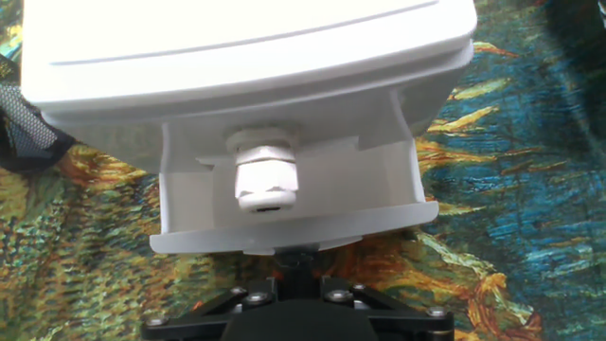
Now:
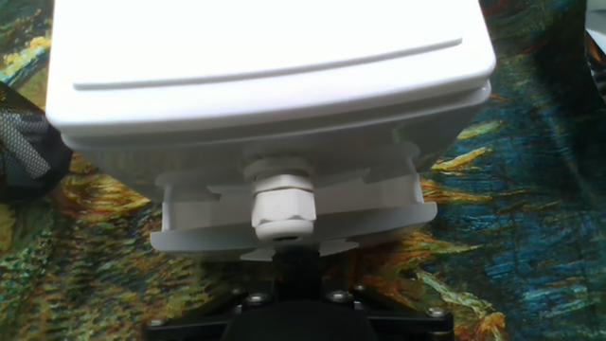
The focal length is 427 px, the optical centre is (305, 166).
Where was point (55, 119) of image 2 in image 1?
[31, 99]
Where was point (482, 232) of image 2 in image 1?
[485, 193]
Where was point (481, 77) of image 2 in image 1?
[463, 37]
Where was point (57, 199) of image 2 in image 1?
[66, 168]
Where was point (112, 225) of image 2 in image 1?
[118, 193]
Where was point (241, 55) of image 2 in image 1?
[212, 25]
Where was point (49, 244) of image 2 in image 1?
[61, 212]
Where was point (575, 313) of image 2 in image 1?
[578, 273]
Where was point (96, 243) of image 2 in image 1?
[103, 211]
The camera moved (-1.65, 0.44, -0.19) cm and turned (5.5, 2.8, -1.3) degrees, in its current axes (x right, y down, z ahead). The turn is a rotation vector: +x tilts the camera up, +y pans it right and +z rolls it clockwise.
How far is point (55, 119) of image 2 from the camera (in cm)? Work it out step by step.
Same point in image 1: (31, 99)
Lens distortion: small
Without the rotation = (31, 99) rotated by (-5.5, -2.8, 1.3) degrees = (5, 132)
Shift in x = 5 - 55 = -50 px
Pixels from centre = 5 - 305 = -300 px
Depth = (focal length × move right - pixels from centre × move ahead) / shift = (427 × (-1.65) - (-300) × (-0.19)) / (-50) = (-704.55 - 57) / (-50) = -761.55 / (-50) = 15.2 cm
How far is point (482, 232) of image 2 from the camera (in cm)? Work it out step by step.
Same point in image 1: (485, 193)
Lens distortion: small
Without the rotation = (485, 193) rotated by (-5.5, -2.8, 1.3) degrees = (462, 237)
Shift in x = 462 - 482 = -20 px
Pixels from centre = 462 - 305 = 157 px
Depth = (focal length × move right - pixels from centre × move ahead) / shift = (427 × (-1.65) - 157 × (-0.19)) / (-20) = (-704.55 - (-29.83)) / (-20) = -674.72 / (-20) = 33.7 cm
